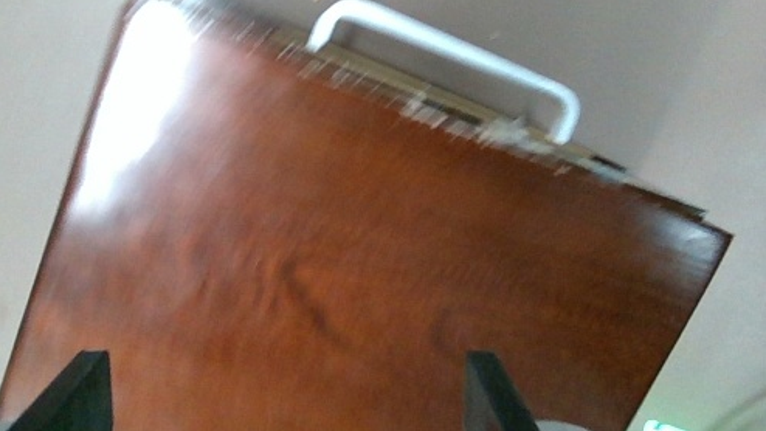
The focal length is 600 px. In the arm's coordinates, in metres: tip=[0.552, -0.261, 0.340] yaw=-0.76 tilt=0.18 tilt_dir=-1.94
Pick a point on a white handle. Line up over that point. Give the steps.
White handle: pixel (357, 10)
Where the gripper would land: (285, 194)
Offset right in the picture ≈ 0.062 m
Offset up in the picture ≈ 0.080 m
Picture right, in the arm's axes = (cos(yaw), sin(yaw)) = (cos(-0.76), sin(-0.76)) = (0.725, -0.689)
Picture up, in the arm's axes = (-sin(yaw), cos(yaw)) = (0.689, 0.725)
Move = offset right * picture right + offset up * picture up = 0.062 * (0.725, -0.689) + 0.080 * (0.689, 0.725) = (0.100, 0.015) m
Goal = tip + move = (0.552, -0.261) + (0.100, 0.015) = (0.652, -0.246) m
Distance to move = sqrt(0.100^2 + 0.015^2) = 0.101 m
Lined up to begin with (within 0.02 m)? 0.101 >= 0.02, so no
